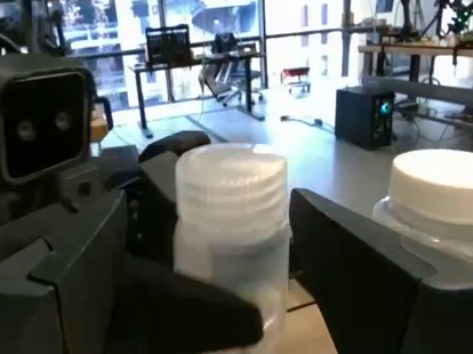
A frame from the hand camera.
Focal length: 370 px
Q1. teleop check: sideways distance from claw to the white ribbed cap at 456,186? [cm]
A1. right 10.3 centimetres

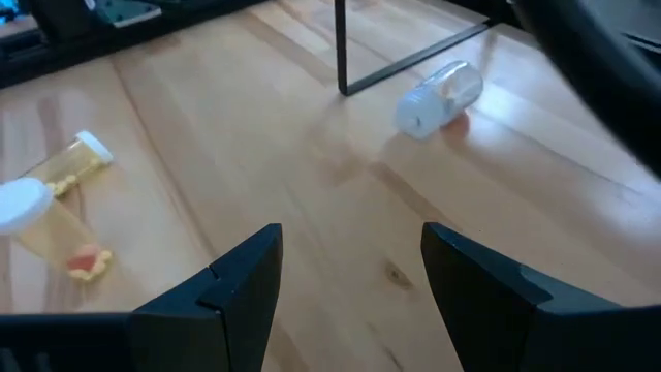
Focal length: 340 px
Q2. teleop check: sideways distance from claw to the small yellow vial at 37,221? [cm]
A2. left 14.0 centimetres

